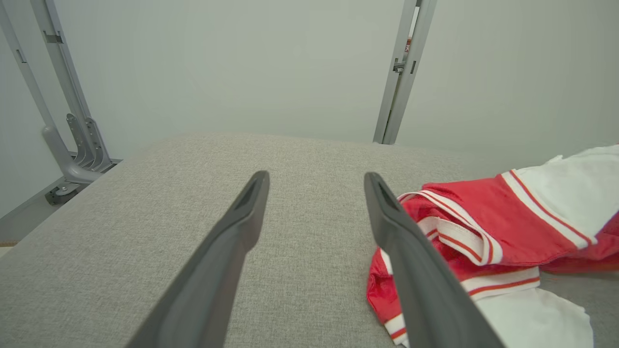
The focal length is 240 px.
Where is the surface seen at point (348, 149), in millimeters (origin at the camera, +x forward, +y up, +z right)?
(433, 33, 73)

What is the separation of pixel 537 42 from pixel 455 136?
32.4 centimetres

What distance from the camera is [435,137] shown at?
0.774 meters

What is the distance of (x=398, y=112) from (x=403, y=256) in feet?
2.439

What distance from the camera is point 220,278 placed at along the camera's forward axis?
0.208 feet

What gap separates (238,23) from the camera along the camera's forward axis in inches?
24.80

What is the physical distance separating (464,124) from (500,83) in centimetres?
14.7

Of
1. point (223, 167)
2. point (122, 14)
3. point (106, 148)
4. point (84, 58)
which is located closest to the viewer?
point (223, 167)

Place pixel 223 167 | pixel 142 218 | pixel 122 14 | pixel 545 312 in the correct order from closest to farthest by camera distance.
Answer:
pixel 545 312
pixel 142 218
pixel 223 167
pixel 122 14

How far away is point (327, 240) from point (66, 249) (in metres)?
0.259

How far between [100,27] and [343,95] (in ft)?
2.382

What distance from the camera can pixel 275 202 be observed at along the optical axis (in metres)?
0.286

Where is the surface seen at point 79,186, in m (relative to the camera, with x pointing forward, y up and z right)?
(0.747, -0.066, -0.755)

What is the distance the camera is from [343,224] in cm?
26.4

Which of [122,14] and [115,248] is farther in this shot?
[122,14]

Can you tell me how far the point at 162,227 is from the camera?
9.68 inches

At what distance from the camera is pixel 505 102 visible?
2.308ft

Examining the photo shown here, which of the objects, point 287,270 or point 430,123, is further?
point 430,123

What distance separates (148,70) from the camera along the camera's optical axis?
2.295ft

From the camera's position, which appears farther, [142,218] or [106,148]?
[106,148]

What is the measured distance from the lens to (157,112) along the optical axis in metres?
0.767

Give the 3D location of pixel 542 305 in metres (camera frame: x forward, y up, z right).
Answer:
(0.196, -0.123, 0.207)

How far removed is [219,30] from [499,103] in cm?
85.1
